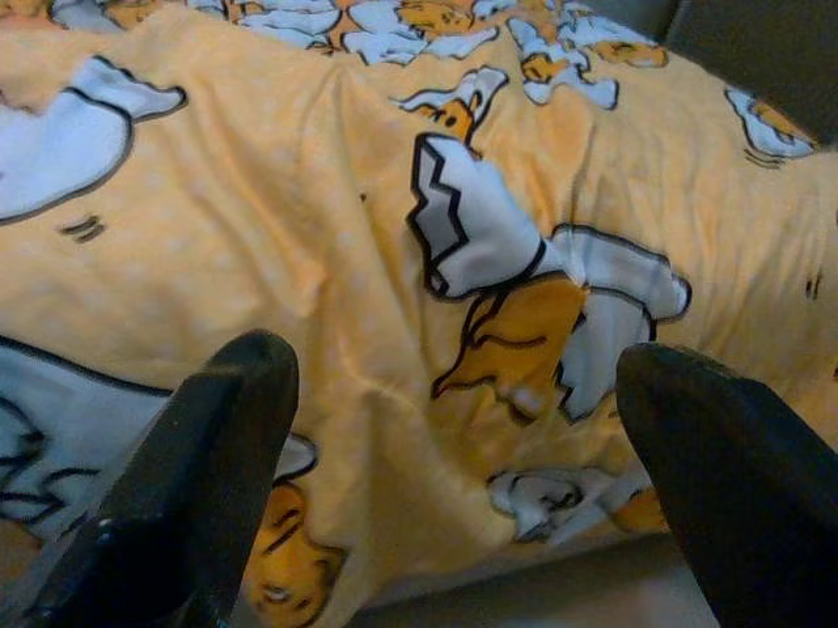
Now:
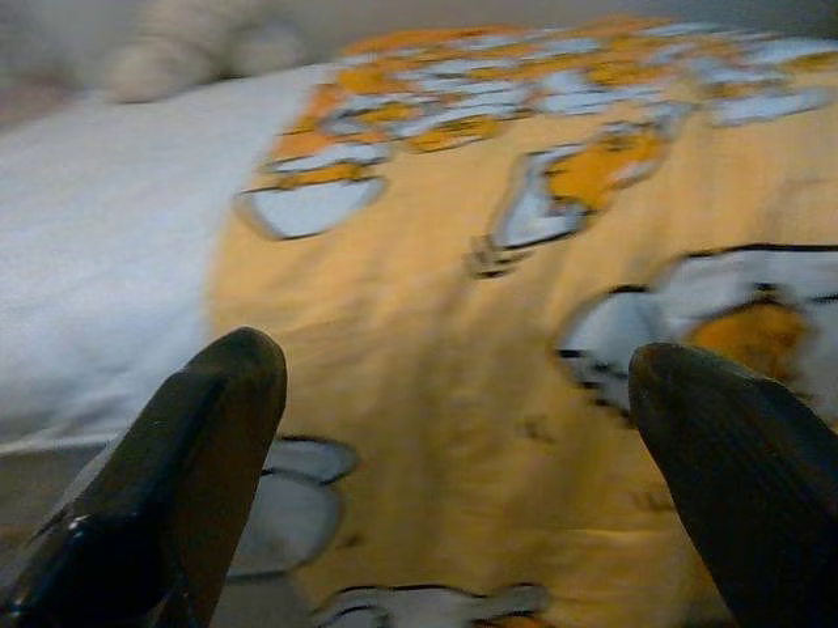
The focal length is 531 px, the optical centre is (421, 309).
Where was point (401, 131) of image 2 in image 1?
hidden
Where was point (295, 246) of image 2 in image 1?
out of view
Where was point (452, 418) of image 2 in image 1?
hidden
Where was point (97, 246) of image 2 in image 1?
out of view
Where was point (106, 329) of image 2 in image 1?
out of view
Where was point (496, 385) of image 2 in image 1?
hidden
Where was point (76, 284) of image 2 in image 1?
out of view
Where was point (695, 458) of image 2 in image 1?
on the gripper
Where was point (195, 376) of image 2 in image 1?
on the gripper
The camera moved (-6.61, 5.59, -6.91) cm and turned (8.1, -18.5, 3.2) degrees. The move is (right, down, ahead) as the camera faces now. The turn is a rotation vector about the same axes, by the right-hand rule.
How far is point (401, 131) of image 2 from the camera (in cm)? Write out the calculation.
In image 1: hidden, so can't triangulate
Estimated depth ≈ 70.1 cm
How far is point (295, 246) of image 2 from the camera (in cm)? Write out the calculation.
In image 1: out of view, so can't triangulate
Estimated depth ≈ 46.3 cm
